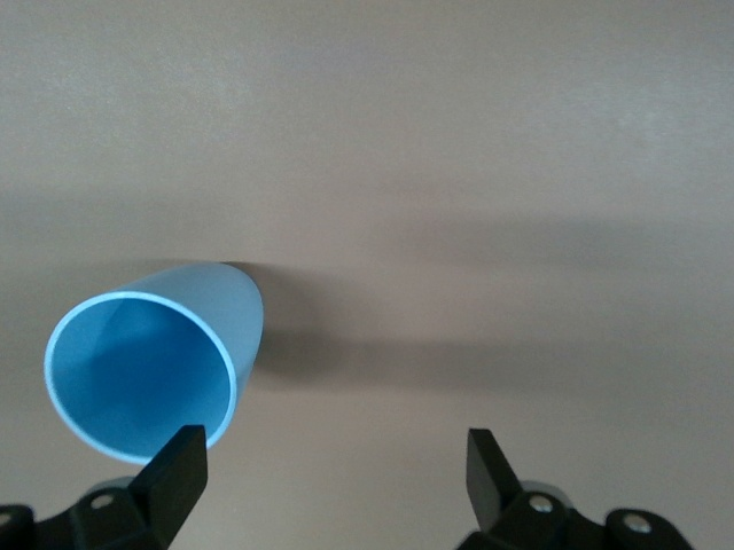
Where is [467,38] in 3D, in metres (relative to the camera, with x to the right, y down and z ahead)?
(0.053, -0.130, 0.241)

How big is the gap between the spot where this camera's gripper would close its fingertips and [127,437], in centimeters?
10.5

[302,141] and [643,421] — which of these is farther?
[643,421]

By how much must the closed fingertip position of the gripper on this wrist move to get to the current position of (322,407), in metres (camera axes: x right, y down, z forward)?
(-0.021, 0.028, 0.134)

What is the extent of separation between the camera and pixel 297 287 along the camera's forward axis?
276 mm

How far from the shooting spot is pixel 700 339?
0.288m

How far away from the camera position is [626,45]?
24.3cm

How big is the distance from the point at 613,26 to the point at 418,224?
0.493 feet

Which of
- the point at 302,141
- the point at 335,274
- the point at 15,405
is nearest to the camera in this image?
the point at 302,141

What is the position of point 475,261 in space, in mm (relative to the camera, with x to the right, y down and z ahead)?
(65, -9, 273)

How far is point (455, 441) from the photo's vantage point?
30.6cm

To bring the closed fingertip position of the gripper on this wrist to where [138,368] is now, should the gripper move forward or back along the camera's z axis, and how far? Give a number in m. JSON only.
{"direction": "forward", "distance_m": 0.068}

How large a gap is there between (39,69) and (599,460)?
1.403ft

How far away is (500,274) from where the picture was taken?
27.6cm

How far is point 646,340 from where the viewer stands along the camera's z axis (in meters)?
0.288

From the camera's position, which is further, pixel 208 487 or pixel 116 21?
pixel 208 487

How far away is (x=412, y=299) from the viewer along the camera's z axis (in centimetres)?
27.9

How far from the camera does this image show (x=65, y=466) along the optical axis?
309 mm

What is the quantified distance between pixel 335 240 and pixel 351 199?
26mm

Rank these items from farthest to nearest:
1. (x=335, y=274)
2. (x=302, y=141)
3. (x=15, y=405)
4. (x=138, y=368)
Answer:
1. (x=15, y=405)
2. (x=335, y=274)
3. (x=302, y=141)
4. (x=138, y=368)

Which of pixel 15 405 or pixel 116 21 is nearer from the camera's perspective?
pixel 116 21

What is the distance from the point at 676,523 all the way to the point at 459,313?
237mm

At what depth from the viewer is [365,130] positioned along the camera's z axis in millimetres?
253

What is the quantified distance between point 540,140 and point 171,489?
24.6 centimetres

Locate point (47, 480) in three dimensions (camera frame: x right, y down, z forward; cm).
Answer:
(-22.8, 14.5, 31.1)

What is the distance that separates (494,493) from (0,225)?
0.308 metres

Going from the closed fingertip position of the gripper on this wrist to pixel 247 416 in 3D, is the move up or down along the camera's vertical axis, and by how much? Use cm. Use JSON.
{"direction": "down", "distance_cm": 3.5}
